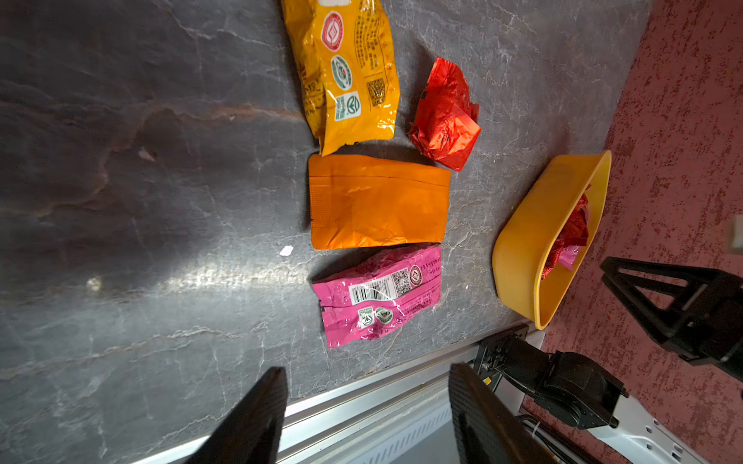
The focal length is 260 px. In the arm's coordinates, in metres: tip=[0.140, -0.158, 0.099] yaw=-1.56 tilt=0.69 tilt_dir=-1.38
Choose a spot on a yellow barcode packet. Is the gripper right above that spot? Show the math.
Yellow barcode packet: at (339, 31)
Where the gripper would land: (274, 274)
Offset right in the image ≈ 0.037 m
Offset up in the image ≈ 0.121 m
Image right, in the arm's axes = (cos(yaw), sin(yaw)) = (cos(-1.56), sin(-1.56)) = (0.011, -1.000)
Image up, in the arm's axes = (-sin(yaw), cos(yaw)) = (1.000, 0.011)
Move = offset right × image right + offset up × image up = 0.037 × (0.011, -1.000) + 0.121 × (1.000, 0.011) = (0.121, -0.036) m
New position = tip + move = (0.140, -0.158) + (0.121, -0.036) = (0.261, -0.194) m
Length of the move = √(0.121² + (-0.036)²) = 0.126 m
Lined up (within 0.02 m)? 0.126 ≥ 0.02, so no
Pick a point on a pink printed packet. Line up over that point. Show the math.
Pink printed packet: at (372, 297)
Where the gripper would land: (274, 274)
Offset right in the image ≈ 0.059 m
Offset up in the image ≈ -0.028 m
Image right, in the arm's axes = (cos(yaw), sin(yaw)) = (cos(-1.56), sin(-1.56)) = (0.011, -1.000)
Image up, in the arm's axes = (-sin(yaw), cos(yaw)) = (1.000, 0.011)
Move = offset right × image right + offset up × image up = 0.059 × (0.011, -1.000) + (-0.028) × (1.000, 0.011) = (-0.027, -0.059) m
New position = tip + move = (0.140, -0.158) + (-0.027, -0.059) = (0.113, -0.217) m
Length of the move = √((-0.027)² + (-0.059)²) = 0.065 m
Lined up to begin with (within 0.02 m)? 0.065 ≥ 0.02, so no
